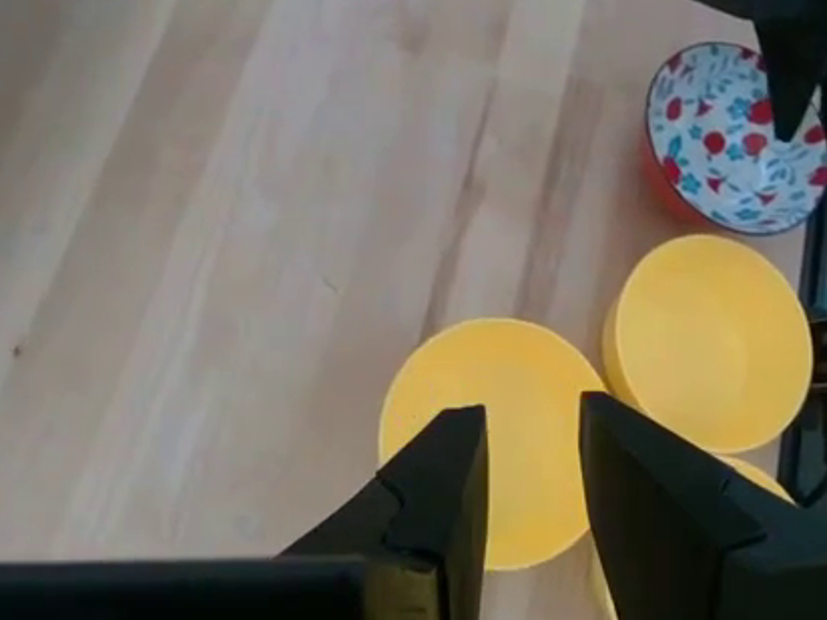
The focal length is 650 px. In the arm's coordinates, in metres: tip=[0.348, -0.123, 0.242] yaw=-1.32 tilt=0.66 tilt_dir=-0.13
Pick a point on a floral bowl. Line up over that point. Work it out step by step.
Floral bowl: pixel (733, 135)
Spot straight below the gripper: (360, 454)
Error right in the image ≈ 0.223 m
Error up in the image ≈ 0.197 m
Image right, in the arm's axes = (cos(yaw), sin(yaw)) = (cos(-1.32), sin(-1.32)) = (0.248, -0.969)
Image up, in the arm's axes = (-sin(yaw), cos(yaw)) = (0.969, 0.248)
Move = error right × image right + error up × image up = 0.223 × (0.248, -0.969) + 0.197 × (0.969, 0.248) = (0.246, -0.167) m
Goal = tip + move = (0.348, -0.123) + (0.246, -0.167) = (0.594, -0.290) m
Length of the move = √(0.246² + (-0.167)²) = 0.297 m
Lined up to begin with (within 0.02 m)? 0.297 ≥ 0.02, so no
